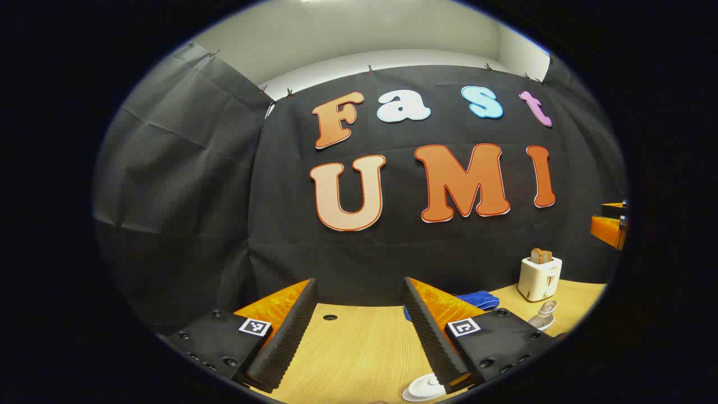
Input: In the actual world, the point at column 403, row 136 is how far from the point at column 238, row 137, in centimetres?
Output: Close to 77.2 cm.
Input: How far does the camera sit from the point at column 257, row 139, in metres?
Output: The camera is 0.809 m from the point at column 257, row 139.
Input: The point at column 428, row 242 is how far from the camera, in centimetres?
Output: 62.0 cm from the camera.
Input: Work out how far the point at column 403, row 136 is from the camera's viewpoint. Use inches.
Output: 26.6 in or so.
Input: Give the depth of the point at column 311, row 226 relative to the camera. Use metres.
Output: Close to 0.730 m.
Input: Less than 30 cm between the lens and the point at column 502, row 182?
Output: no
